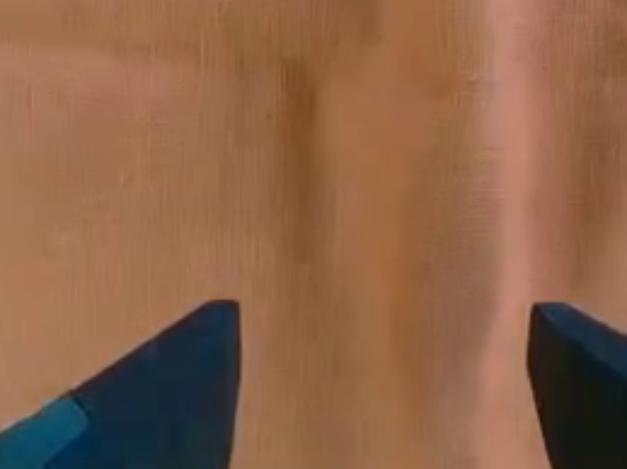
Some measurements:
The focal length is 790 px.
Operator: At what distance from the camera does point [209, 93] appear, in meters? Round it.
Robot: 0.13
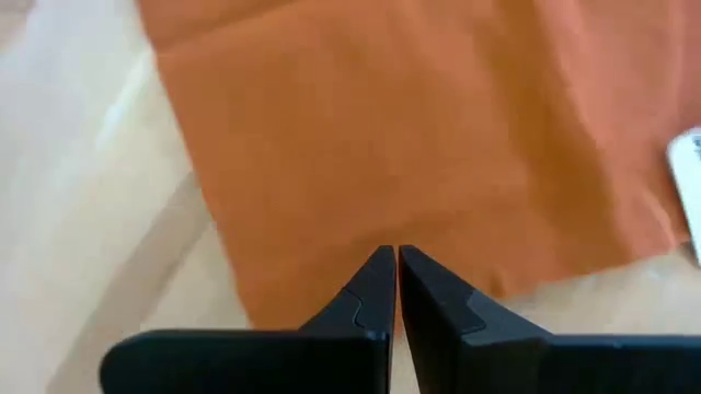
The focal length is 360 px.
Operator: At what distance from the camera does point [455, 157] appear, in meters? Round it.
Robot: 0.12
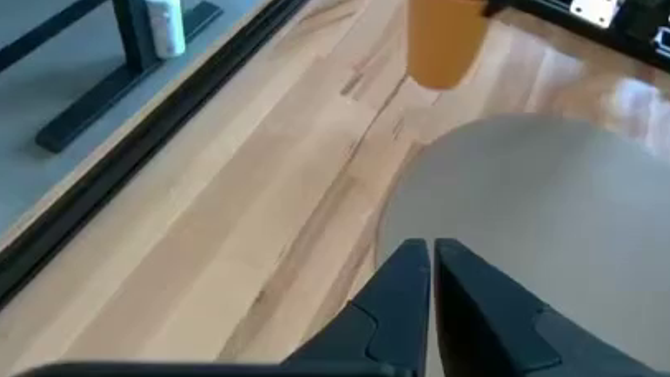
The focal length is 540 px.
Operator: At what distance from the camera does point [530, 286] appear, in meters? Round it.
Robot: 0.43
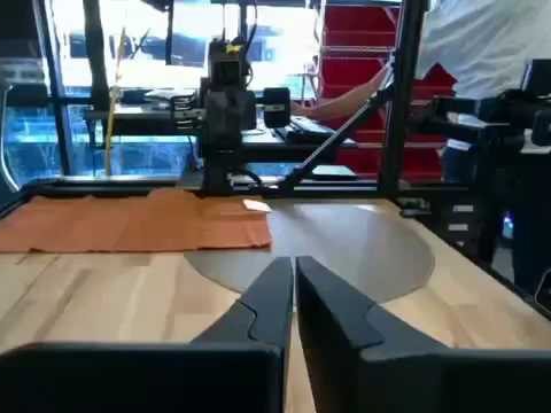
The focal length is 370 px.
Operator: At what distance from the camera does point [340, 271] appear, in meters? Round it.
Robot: 0.46
